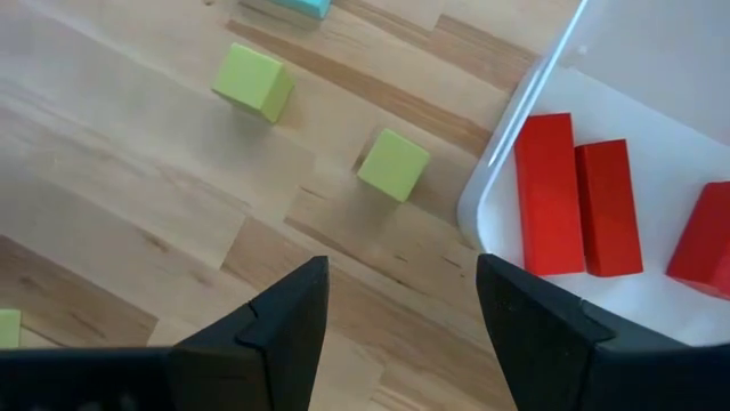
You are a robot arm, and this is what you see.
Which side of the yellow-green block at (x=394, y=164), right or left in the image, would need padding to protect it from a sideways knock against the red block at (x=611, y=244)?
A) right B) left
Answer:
A)
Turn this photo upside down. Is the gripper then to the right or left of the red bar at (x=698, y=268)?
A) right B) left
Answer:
A)
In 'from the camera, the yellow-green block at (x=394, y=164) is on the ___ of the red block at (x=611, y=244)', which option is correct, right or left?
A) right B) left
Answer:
B)
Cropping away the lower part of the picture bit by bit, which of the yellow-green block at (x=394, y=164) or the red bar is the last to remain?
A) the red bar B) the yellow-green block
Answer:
B)
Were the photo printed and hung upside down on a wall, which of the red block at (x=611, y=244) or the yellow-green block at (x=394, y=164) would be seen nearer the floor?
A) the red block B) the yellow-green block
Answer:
B)
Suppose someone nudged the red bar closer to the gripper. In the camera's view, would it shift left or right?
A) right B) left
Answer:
B)
